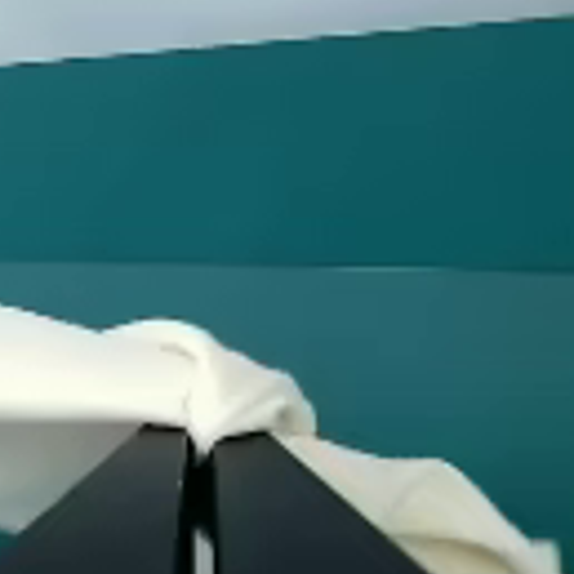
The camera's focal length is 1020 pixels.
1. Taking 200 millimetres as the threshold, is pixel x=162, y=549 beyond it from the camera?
No
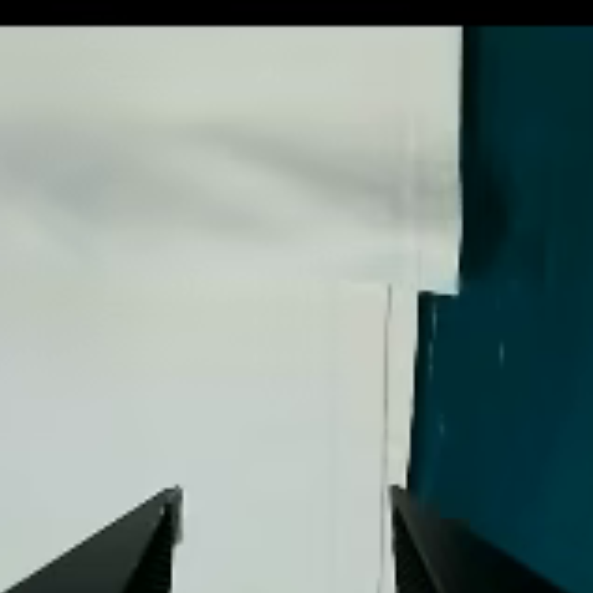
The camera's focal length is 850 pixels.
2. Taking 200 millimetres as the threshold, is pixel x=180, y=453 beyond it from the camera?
Yes
